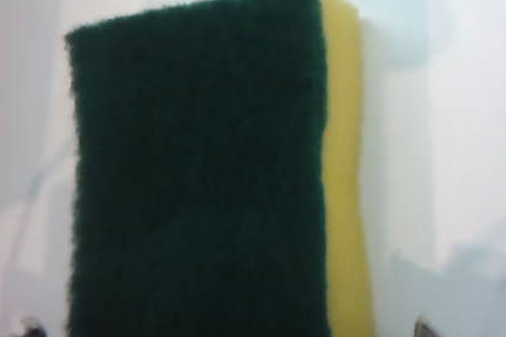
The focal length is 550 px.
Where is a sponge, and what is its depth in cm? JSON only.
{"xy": [219, 280], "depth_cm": 12.0}
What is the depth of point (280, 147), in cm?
11.7
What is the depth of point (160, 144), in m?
0.131
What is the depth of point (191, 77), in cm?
12.9
